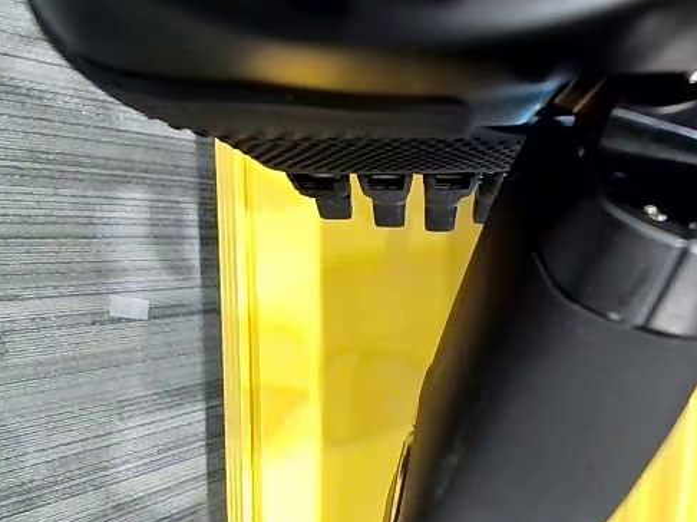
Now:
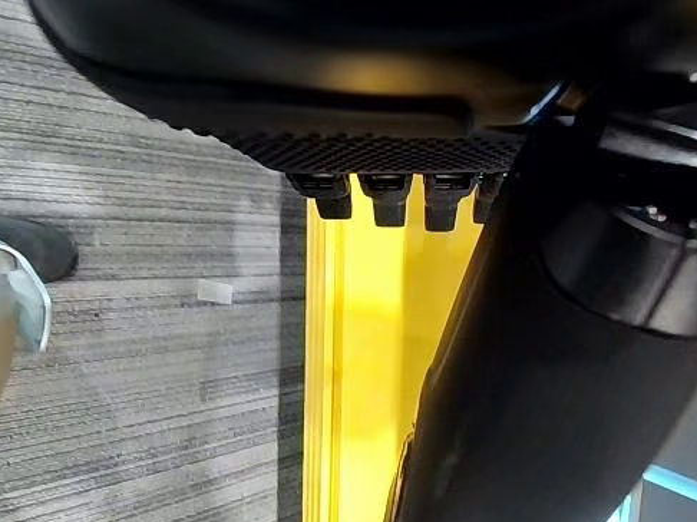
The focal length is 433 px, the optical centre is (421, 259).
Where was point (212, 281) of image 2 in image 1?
[126, 297]
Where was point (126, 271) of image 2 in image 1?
[30, 291]
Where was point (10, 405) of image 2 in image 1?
out of view
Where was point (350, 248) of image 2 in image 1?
[262, 258]
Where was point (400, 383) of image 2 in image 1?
[322, 389]
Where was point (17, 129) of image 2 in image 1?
out of view
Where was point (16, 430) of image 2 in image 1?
out of view
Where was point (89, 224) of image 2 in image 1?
out of view
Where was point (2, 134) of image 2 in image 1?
out of view
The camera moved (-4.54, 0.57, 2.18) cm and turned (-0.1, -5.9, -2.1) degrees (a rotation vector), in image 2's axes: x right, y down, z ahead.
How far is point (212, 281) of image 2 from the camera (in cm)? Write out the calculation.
Match in image 1: (126, 297)
Lens distortion: small
Corrected for the turn = (126, 297) rotated by (0.1, 5.9, 2.1) degrees = (186, 285)
Parallax in x = 186 − 212 = -26 px
Pixels from centre = 186 − 421 = -235 px
Depth = (focal length × move right − pixels from centre × move ahead) ÷ parallax = (433 × (-4.54) − (-235) × 2.18) ÷ (-26) = (-1965.82 − (-512.3)) ÷ (-26) = -1453.52 ÷ (-26) = 55.9 cm
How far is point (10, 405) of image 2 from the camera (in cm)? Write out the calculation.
Match in image 1: out of view, so can't triangulate
Depth ≈ 45.9 cm
